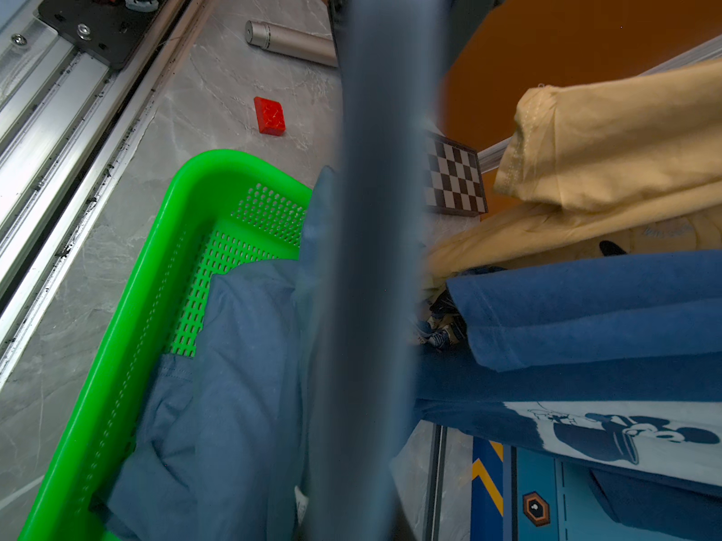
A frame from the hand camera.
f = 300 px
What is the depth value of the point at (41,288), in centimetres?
Approximately 25.9 centimetres.
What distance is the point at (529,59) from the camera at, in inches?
Approximately 24.0 inches.
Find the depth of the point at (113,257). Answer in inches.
Approximately 11.5 inches.
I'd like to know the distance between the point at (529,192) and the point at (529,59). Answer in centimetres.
Approximately 51.4 centimetres.
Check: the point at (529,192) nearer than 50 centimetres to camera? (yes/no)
Yes.
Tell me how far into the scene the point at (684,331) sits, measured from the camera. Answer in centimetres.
Approximately 15.5 centimetres.
